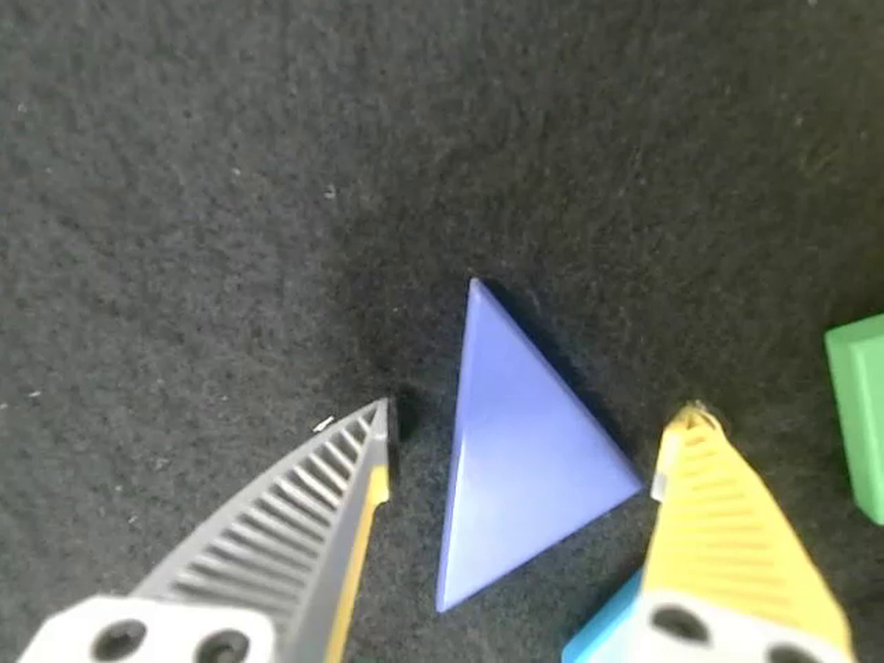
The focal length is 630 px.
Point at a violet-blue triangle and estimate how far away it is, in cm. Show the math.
Position in the image: (518, 448)
Endpoints: (451, 444), (630, 463)
Apparent size = sqrt((630 - 451)^2 + (463 - 444)^2) = 180 px
Real size ≈ 3.3 cm
Distance from the camera = focal length * real size / apparent size = 630 * 3.3 / 180 = 11.6 cm
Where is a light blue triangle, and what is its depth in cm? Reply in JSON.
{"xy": [608, 637], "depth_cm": 12.3}
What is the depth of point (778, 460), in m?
0.117
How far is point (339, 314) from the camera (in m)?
0.115
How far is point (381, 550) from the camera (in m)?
0.131
